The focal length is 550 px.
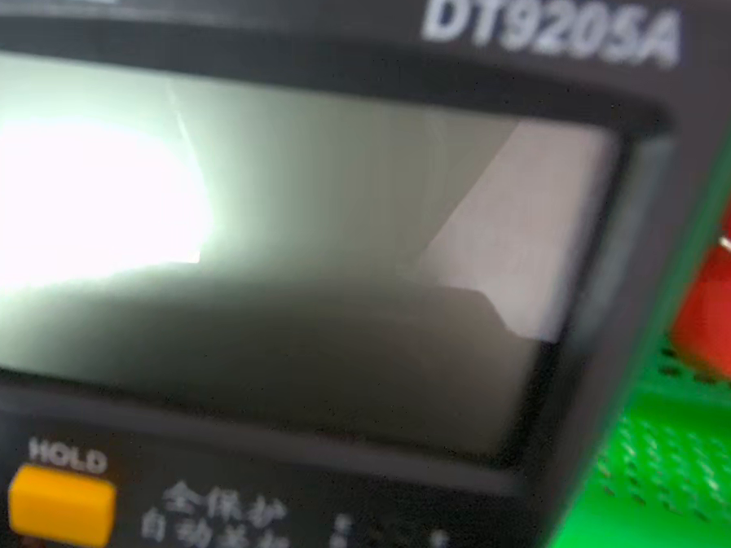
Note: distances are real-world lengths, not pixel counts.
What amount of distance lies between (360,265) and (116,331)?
0.027 metres

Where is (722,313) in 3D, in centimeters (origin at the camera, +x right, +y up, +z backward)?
(10.8, -1.1, -21.6)

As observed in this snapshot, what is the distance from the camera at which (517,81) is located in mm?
51

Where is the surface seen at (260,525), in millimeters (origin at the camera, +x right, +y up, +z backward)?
(-13, -28, -65)

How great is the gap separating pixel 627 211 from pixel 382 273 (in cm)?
2.2

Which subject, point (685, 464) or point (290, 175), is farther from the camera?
point (685, 464)

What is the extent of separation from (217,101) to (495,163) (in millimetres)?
26

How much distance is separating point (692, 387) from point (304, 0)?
25.5 centimetres

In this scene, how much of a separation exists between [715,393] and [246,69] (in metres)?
0.260

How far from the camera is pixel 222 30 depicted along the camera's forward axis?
45 mm

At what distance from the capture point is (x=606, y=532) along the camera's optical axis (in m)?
0.169

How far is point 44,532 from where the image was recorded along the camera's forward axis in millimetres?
60

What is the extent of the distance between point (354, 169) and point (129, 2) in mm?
25

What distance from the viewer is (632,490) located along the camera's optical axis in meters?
0.185

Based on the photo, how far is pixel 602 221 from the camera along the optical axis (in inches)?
2.28

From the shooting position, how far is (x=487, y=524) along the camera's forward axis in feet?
0.230

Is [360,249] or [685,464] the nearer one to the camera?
[360,249]

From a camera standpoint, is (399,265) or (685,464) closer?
(399,265)

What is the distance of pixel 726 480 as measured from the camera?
210 mm

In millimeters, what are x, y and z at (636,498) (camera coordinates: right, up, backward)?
(70, -58, -183)

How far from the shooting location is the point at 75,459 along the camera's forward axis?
58 millimetres
